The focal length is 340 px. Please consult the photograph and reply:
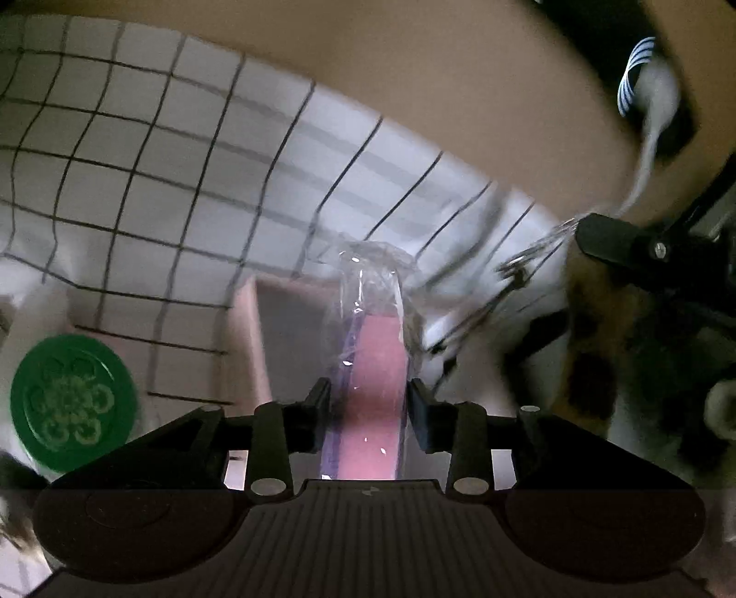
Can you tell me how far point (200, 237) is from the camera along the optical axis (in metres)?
0.205

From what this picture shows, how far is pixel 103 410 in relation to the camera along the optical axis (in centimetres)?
10.2

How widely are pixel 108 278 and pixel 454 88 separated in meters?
0.263

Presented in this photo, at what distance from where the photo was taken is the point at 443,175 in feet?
0.745

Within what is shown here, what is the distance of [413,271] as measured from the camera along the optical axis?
0.303 m

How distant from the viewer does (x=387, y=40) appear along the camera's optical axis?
0.168 meters

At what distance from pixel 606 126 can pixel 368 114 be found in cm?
22.8

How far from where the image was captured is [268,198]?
22.9cm

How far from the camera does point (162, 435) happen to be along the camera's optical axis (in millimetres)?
70

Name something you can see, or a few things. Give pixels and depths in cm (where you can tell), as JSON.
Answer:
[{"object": "clear plastic bag", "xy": [374, 368]}, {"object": "pink open box", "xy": [276, 331], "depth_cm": 19.1}, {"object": "green round lid", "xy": [73, 399]}, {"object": "white checked cloth", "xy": [184, 183], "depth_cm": 18.8}]

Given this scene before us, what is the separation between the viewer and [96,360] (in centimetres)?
10.9

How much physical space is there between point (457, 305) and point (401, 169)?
14.1cm

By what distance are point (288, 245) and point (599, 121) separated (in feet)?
0.970

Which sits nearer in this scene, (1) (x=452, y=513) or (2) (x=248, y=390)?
(1) (x=452, y=513)

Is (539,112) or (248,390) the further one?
(539,112)

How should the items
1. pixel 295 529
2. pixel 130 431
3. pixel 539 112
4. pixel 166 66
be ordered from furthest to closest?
pixel 539 112, pixel 166 66, pixel 130 431, pixel 295 529

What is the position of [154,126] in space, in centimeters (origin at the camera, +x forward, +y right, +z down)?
(17.2, -14.5, -11.8)

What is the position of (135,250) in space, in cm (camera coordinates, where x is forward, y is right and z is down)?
(17.8, -14.9, -3.4)
